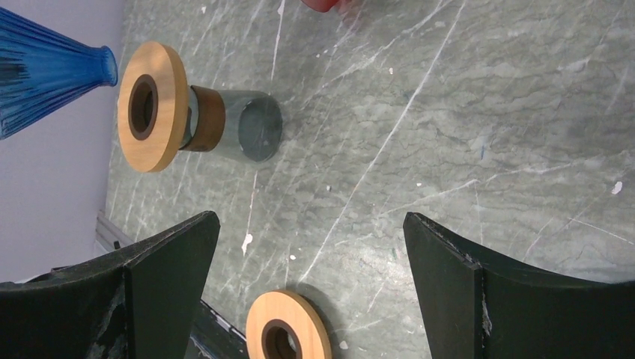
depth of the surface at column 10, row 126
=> Approximately 20.3 centimeters
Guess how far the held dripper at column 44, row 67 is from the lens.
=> Approximately 21.1 centimeters
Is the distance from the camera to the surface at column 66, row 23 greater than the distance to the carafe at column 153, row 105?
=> Yes
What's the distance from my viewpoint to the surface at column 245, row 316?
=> Approximately 42.6 centimeters
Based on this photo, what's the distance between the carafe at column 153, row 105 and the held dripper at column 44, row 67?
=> Approximately 8.0 centimeters
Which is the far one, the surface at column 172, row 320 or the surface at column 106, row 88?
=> The surface at column 106, row 88
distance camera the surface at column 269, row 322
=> Approximately 36.0 centimeters
